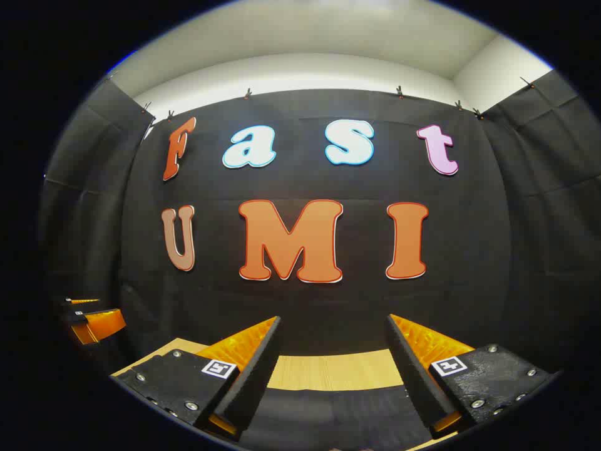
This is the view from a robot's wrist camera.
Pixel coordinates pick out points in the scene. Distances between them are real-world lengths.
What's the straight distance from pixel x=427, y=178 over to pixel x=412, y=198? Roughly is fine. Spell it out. thirteen centimetres
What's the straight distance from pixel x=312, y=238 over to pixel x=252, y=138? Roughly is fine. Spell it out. fifty-five centimetres
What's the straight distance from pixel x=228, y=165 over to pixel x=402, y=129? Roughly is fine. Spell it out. seventy-eight centimetres
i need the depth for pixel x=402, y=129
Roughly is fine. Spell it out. seventy-one centimetres
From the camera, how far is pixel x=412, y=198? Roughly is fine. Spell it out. sixty-seven centimetres
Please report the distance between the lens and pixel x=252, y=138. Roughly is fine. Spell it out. seventy-eight centimetres
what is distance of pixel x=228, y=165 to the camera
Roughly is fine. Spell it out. seventy-eight centimetres
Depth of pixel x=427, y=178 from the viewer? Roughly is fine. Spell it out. sixty-eight centimetres
